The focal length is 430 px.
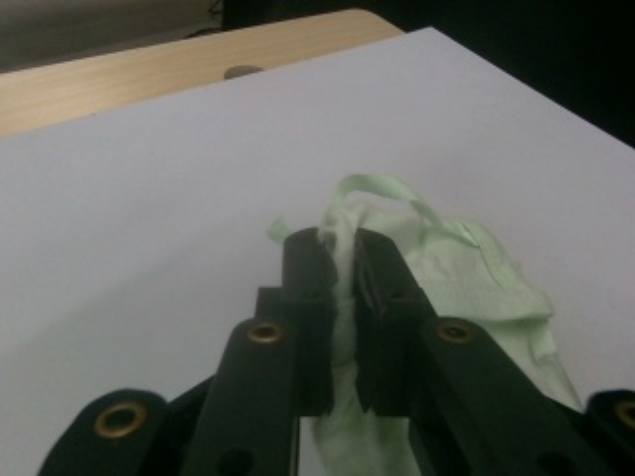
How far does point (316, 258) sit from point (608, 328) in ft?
0.820

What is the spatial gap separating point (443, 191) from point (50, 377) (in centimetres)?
26.2

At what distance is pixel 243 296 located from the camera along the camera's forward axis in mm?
219

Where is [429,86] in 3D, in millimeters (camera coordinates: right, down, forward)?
(106, -144, 414)

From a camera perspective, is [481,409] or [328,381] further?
[328,381]

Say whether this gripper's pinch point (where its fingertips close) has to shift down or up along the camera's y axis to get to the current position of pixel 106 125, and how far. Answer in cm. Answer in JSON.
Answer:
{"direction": "up", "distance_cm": 8.1}

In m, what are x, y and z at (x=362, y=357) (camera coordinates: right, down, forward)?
(0.009, 0.024, 0.086)

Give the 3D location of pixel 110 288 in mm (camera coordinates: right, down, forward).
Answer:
(-101, 25, 204)

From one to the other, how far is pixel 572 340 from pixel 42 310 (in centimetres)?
27.8

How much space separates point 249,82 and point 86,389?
261mm

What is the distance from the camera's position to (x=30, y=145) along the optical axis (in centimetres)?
25.0

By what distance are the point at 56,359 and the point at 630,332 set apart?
31.3cm

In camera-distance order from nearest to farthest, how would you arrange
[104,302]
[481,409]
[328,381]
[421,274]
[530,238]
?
[481,409] → [328,381] → [421,274] → [104,302] → [530,238]

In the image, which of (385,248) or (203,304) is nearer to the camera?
(385,248)

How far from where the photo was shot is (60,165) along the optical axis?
0.246 m

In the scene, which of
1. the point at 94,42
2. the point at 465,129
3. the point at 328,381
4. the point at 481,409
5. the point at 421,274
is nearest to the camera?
the point at 481,409

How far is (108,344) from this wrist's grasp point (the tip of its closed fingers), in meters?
0.128

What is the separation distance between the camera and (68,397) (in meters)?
0.170

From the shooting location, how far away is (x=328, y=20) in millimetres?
507

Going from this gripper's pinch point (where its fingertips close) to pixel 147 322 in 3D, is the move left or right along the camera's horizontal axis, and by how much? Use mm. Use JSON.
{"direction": "left", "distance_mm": 83}

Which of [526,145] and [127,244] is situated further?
[526,145]

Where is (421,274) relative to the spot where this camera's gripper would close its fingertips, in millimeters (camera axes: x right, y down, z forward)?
(24, 2, 0)

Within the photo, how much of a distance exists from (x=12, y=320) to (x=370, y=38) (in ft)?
1.505

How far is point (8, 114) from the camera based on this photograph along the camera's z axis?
0.953 ft

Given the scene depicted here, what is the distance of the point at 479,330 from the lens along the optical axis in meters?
0.071

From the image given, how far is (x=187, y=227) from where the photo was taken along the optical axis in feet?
0.785

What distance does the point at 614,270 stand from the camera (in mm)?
302
